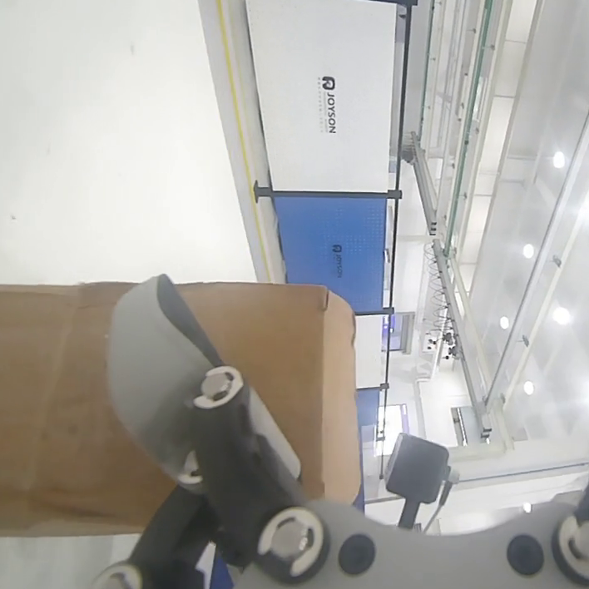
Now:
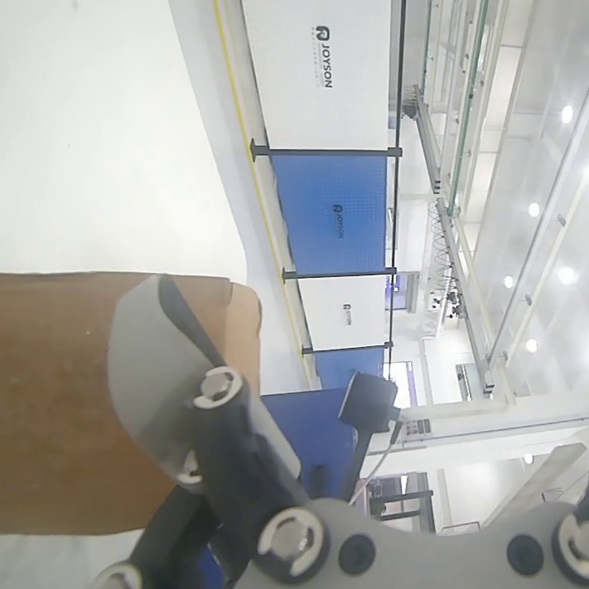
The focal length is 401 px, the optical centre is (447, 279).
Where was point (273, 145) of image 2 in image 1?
[276, 186]
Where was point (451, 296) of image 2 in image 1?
[447, 337]
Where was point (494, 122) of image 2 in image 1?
[489, 167]
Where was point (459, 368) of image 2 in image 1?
[455, 411]
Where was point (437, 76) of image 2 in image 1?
[433, 123]
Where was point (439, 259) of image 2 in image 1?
[435, 299]
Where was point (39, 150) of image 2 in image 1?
[90, 183]
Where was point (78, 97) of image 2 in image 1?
[125, 136]
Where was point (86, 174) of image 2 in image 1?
[128, 208]
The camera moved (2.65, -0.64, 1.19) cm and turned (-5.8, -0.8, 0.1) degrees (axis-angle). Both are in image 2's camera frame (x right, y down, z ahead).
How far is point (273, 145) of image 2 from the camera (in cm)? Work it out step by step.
Same point in image 1: (276, 186)
Lens distortion: small
With the camera's turn undone = (276, 186) rotated by (5.8, 0.8, -0.1) degrees = (278, 143)
Disparity in x = 278 − 273 = 5 px, too small to triangulate
Estimated depth ≈ 314.2 cm
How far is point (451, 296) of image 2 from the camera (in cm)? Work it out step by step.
Same point in image 1: (447, 337)
Lens distortion: small
With the camera's turn undone = (447, 337) rotated by (5.8, 0.8, -0.1) degrees = (453, 296)
Disparity in x = 453 − 451 = 2 px, too small to triangulate
Estimated depth ≈ 702.9 cm
